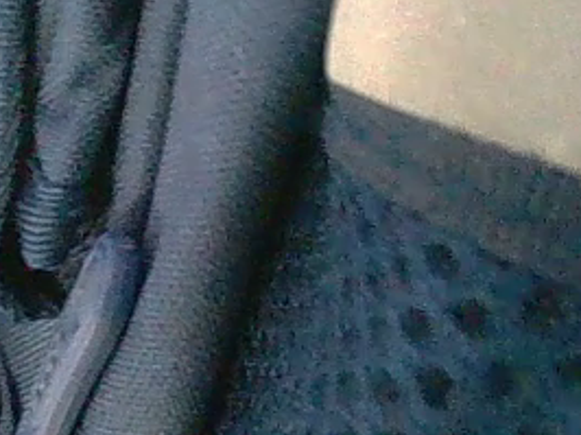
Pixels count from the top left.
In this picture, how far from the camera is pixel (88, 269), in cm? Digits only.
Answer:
10.3
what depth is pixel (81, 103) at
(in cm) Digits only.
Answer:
10.3
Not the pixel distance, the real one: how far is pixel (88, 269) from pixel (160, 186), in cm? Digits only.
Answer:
1.5
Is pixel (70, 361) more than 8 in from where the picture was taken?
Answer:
No.
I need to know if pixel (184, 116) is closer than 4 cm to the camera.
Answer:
No.
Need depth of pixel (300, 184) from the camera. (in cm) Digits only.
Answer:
8.7
